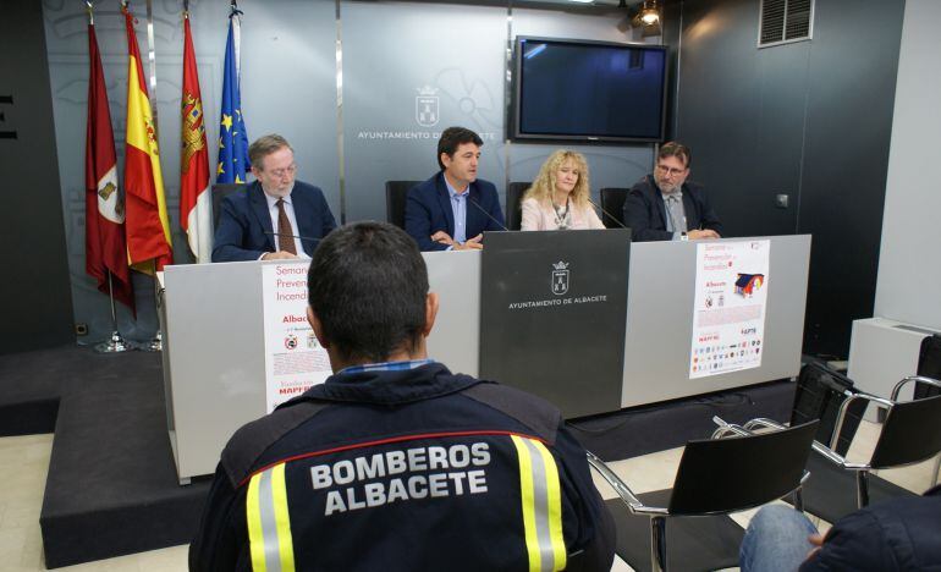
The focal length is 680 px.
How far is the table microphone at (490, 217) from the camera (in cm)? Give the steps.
Edges: (470, 200), (507, 231)
Real span parallel to the image plane ≈ 25.2 cm
Span in pixels = √((507 - 470)² + (231 - 200)²) = 48 px
Depth = focal length × real span / span in pixels = 680 × 25.2 / 48 = 357.0 cm
